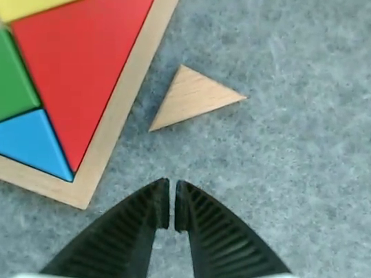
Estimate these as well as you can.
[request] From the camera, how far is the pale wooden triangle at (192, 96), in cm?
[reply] About 14.0 centimeters.
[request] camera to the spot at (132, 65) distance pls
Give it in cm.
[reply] About 13.8 centimeters.
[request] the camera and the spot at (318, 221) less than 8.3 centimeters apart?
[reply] No.
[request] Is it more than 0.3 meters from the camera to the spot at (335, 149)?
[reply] No.
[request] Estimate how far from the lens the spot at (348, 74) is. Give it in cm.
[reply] About 15.5 centimeters.
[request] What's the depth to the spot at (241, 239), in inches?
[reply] About 3.6 inches.
